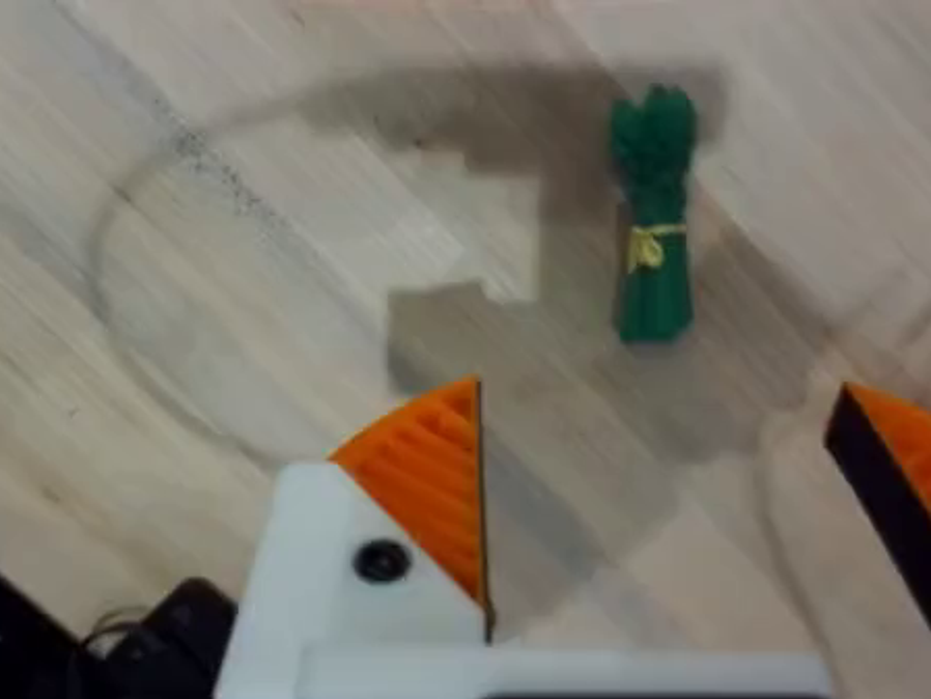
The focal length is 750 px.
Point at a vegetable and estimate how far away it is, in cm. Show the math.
Position in the image: (656, 218)
Edges: (653, 86), (653, 343)
Size in pixels = 343 - 86 = 257 px
Actual size: about 10.1 cm
Depth = focal length * actual size / size in pixels = 750 * 10.1 / 257 = 29.5 cm
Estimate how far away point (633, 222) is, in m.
0.319
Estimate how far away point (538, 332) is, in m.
0.335
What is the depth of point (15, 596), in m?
0.373
